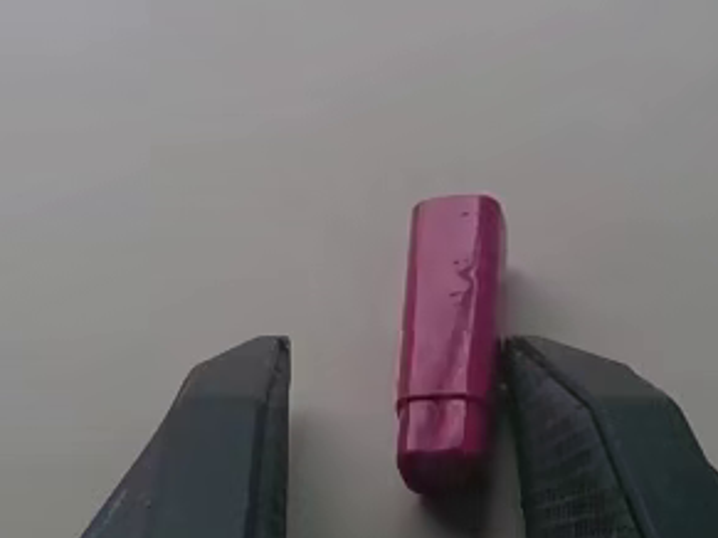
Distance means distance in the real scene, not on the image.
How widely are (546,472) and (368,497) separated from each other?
18 mm

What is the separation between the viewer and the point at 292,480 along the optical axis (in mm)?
101

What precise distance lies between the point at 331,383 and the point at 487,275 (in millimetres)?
20

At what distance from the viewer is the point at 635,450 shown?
73 millimetres

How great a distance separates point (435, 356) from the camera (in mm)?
102

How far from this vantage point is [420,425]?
99 millimetres

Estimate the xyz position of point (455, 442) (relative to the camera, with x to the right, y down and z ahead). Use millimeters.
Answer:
(9, 17, 97)

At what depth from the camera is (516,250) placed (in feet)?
0.364

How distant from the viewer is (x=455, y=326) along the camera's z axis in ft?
0.339

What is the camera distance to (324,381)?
10.5 cm

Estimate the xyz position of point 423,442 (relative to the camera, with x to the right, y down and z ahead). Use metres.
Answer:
(0.006, 0.018, 0.098)

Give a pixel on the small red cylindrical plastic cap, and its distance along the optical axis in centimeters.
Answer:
(452,339), 10.3 centimeters

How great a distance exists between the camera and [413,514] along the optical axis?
0.097 meters

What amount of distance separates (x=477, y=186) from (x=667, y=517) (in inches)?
2.21
